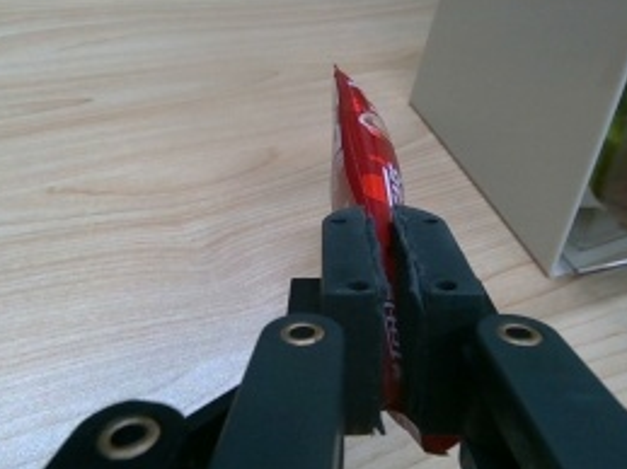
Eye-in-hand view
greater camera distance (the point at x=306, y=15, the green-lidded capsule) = No green-lidded capsule in view
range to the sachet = 130 mm
